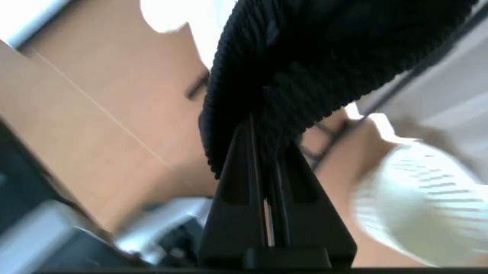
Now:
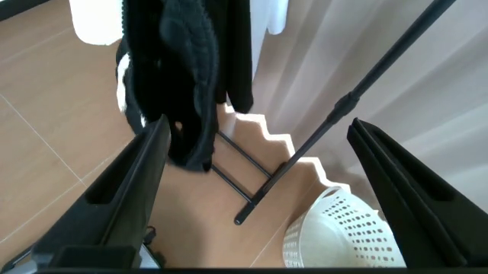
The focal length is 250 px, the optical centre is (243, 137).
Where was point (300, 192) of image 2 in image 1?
[365, 149]
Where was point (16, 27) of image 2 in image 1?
[78, 24]
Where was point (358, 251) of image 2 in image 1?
[435, 205]
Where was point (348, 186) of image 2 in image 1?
[420, 139]
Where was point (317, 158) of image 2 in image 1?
[384, 115]
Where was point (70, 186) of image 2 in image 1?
[151, 161]
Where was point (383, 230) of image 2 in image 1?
[467, 183]
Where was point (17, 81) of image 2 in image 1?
[90, 73]
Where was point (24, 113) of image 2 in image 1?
[102, 102]
